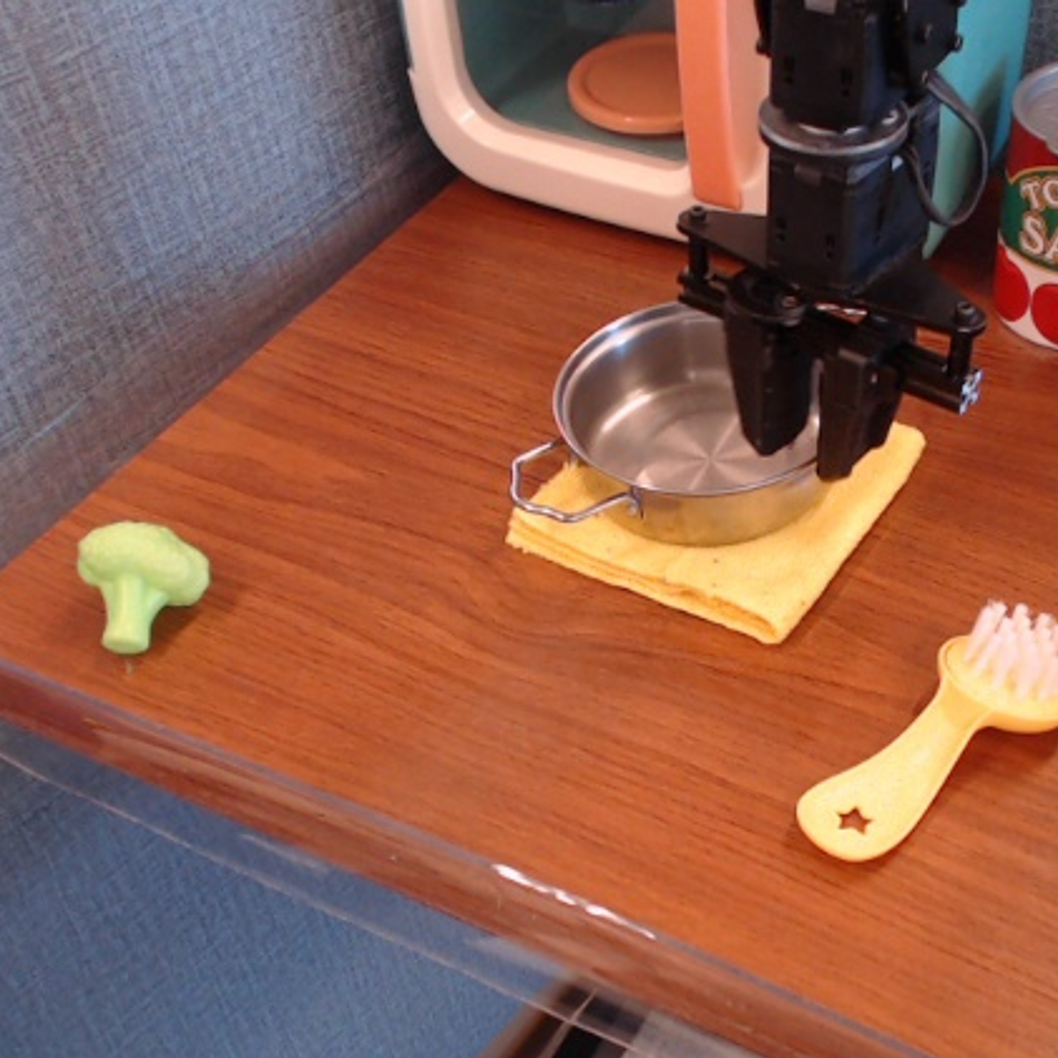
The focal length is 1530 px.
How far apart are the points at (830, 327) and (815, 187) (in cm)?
4.7
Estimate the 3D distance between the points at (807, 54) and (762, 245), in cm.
6.6
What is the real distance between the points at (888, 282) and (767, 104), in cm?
5.9
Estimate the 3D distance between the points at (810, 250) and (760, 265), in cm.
2.0
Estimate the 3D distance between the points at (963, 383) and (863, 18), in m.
0.101
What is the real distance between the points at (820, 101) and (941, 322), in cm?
6.6
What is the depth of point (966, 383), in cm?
42.7
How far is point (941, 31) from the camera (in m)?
0.398
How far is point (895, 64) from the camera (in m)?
0.391
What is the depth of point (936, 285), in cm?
42.7
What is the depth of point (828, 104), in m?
0.393
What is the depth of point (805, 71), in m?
0.391
